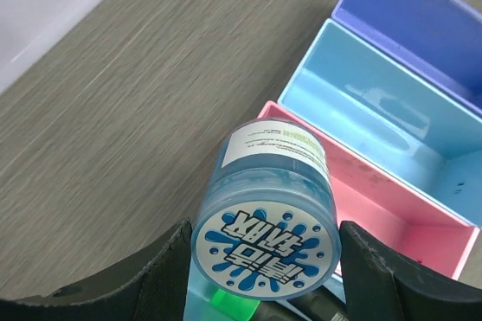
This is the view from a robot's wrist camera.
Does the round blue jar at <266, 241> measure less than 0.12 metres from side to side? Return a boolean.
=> True
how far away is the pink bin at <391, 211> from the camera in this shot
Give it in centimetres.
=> Approx. 29.5 centimetres.
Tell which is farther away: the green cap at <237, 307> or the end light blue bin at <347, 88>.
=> The end light blue bin.
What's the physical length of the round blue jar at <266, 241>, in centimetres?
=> Approx. 9.1 centimetres.
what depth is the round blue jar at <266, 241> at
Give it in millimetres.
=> Approx. 145 millimetres.
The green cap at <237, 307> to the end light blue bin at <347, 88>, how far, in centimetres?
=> Approx. 20.2 centimetres.
